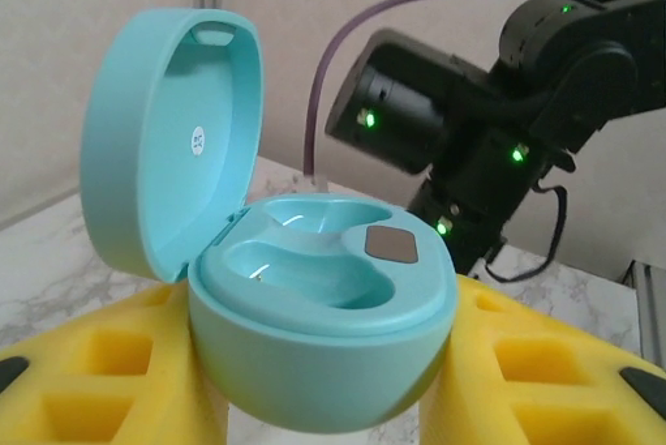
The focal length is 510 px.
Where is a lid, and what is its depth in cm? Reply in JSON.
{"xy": [171, 138], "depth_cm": 8.7}
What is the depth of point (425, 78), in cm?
27.0
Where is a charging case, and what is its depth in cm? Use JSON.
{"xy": [318, 355], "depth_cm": 5.9}
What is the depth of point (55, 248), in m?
0.589
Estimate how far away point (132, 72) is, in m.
0.061
